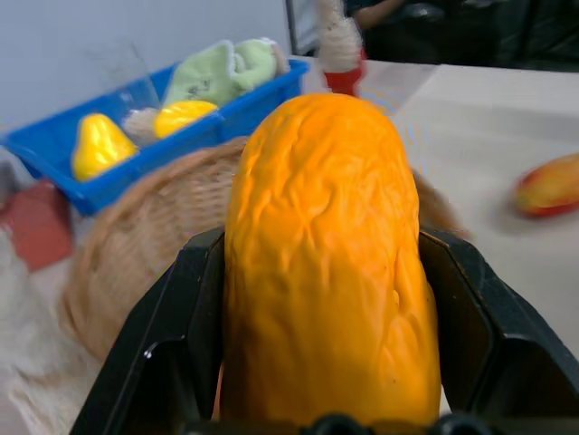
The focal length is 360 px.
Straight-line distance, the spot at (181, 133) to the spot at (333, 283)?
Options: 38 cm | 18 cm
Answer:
38 cm
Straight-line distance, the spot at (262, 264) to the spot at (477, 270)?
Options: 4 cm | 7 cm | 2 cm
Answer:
4 cm
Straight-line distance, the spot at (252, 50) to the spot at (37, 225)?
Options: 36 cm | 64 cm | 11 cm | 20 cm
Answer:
36 cm
